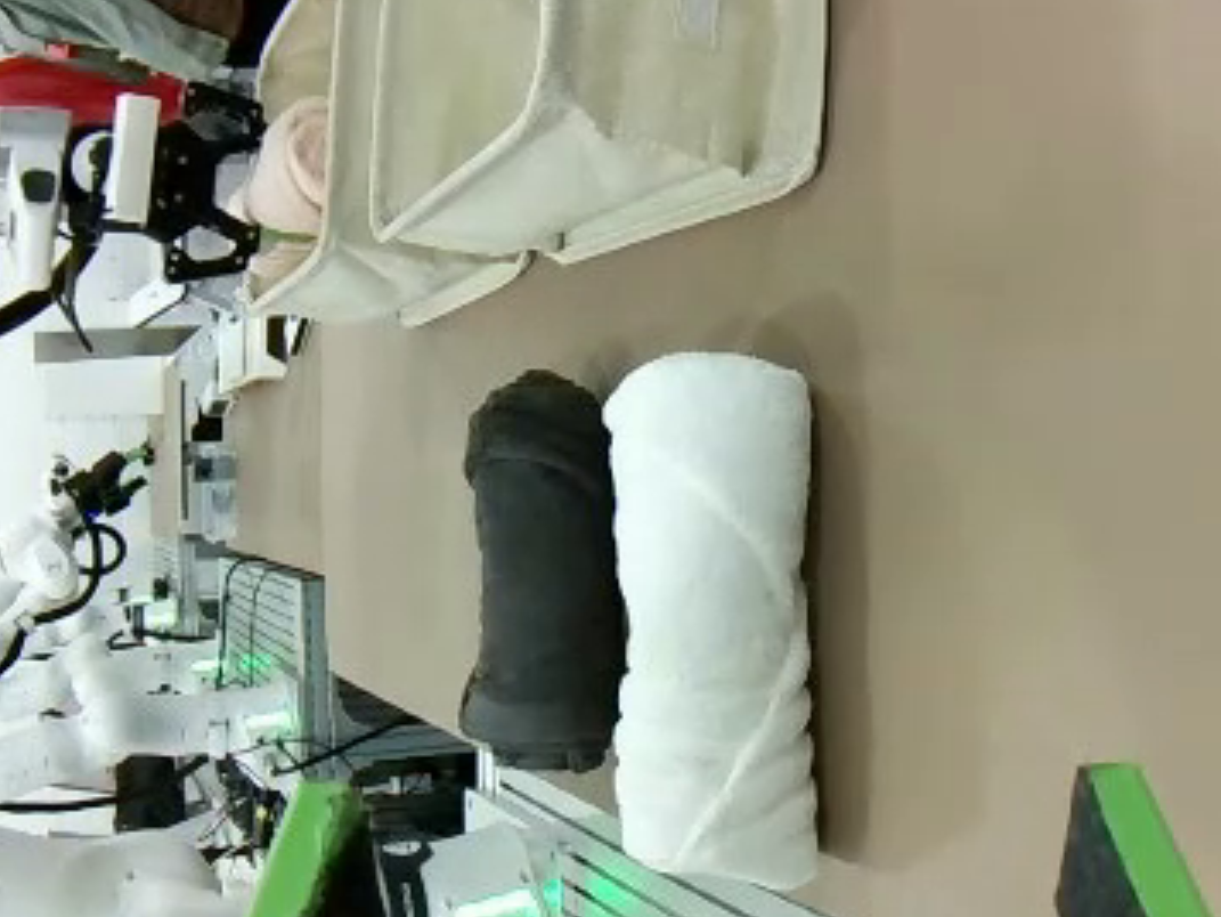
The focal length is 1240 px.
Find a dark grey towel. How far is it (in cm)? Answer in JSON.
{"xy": [542, 699], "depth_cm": 62.7}
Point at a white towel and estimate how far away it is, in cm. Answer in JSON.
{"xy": [709, 432], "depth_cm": 48.2}
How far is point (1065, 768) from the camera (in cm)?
39.9
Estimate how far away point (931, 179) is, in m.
0.455
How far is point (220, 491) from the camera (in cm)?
314.4
